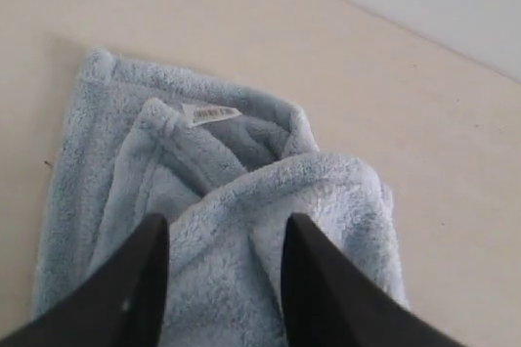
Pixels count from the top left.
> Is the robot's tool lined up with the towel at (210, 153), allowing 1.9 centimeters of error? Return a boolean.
False
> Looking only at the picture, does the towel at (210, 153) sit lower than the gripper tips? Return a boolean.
False
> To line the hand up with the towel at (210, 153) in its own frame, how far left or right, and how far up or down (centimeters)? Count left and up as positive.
+1.0, -3.7
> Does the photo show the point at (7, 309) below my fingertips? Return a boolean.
True
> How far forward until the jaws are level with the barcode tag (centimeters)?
16.8
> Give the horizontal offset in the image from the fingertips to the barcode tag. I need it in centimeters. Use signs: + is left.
+1.8
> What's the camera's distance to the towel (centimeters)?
26.3
